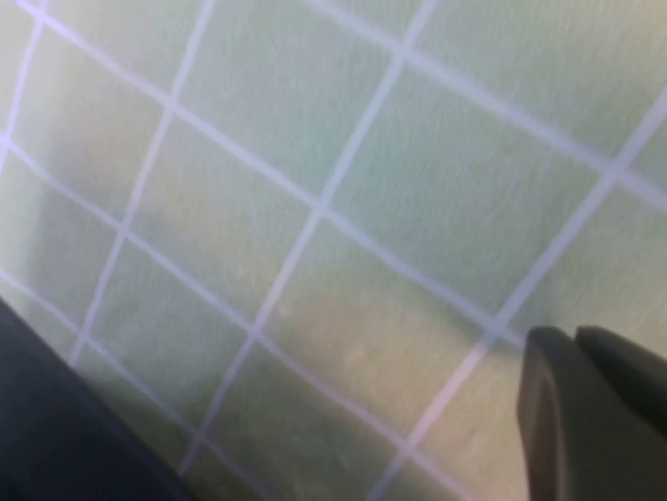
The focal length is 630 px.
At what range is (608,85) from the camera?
0.136 meters

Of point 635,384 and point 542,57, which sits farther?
point 542,57

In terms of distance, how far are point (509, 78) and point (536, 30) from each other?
1.1cm

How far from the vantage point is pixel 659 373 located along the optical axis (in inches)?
3.69

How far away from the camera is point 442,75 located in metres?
0.147

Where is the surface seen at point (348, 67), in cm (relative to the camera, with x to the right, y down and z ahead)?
(0.4, -4.9, 15.7)

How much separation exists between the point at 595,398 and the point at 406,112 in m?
0.087

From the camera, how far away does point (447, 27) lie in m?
0.143

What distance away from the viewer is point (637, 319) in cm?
13.6

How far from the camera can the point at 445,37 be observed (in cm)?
14.4

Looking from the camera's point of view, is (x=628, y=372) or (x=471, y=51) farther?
(x=471, y=51)

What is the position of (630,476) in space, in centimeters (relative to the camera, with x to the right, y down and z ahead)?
(3.0, 2.1, 6.3)

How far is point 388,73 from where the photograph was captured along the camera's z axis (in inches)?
5.99

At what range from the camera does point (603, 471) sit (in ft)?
0.212

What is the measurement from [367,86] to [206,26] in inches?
1.97

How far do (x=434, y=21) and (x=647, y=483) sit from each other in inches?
4.42

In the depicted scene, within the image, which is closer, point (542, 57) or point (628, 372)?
point (628, 372)

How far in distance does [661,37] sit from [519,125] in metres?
0.031

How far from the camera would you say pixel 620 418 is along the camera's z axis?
3.16 inches

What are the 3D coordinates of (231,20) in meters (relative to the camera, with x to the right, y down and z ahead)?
(-0.026, -0.064, 0.167)

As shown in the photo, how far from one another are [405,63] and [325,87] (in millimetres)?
22
